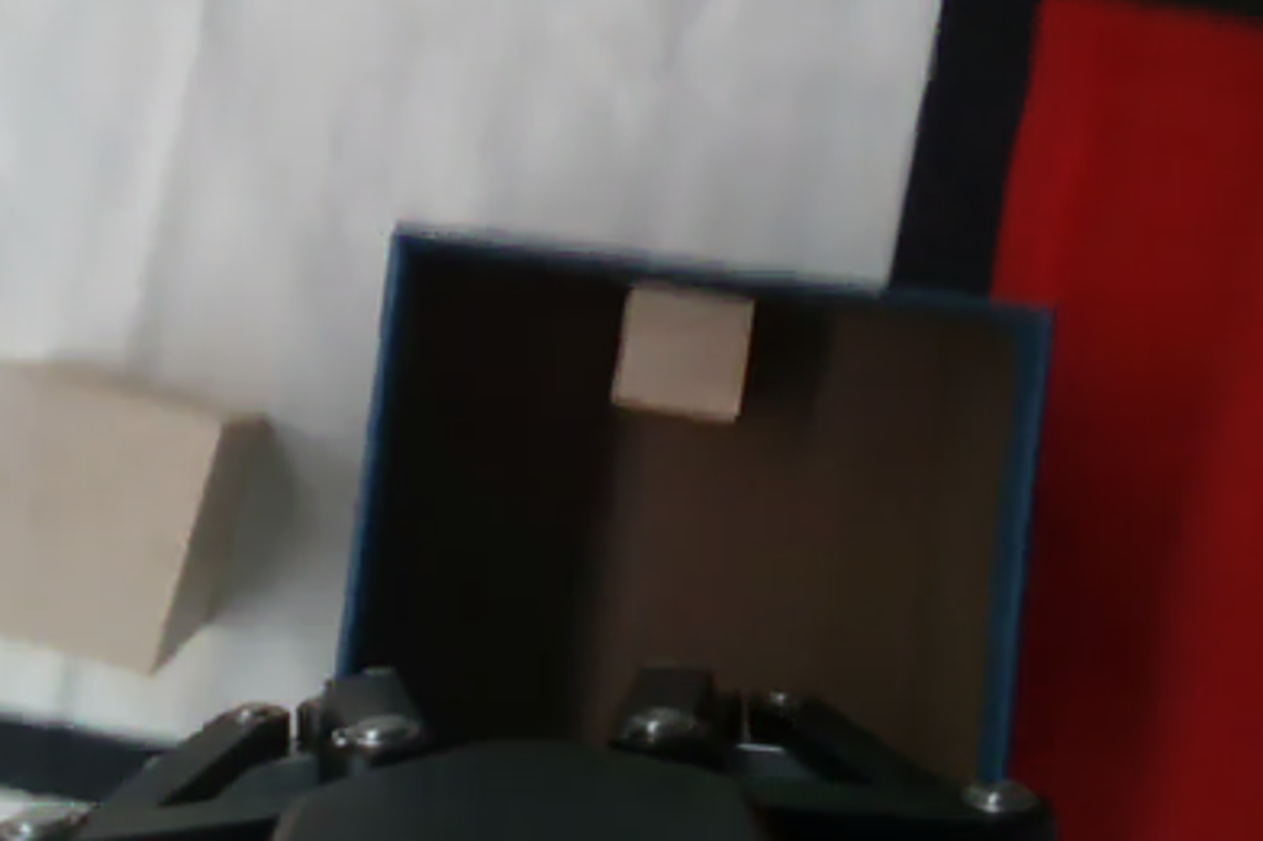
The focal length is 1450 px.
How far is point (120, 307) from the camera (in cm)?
38.0
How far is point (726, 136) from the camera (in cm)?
38.9
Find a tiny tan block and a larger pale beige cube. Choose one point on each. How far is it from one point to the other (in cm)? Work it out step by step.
Tiny tan block: at (684, 349), depth ≈ 35.4 cm
Larger pale beige cube: at (69, 552), depth ≈ 32.0 cm
Gap across the image ≈ 14.5 cm
Depth gap = 35.4 - 32.0 = 3.4 cm
Total distance = √(gap across the image² + depth gap²) = √(14.5² + 3.4²) = 14.9 cm
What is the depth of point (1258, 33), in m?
0.40
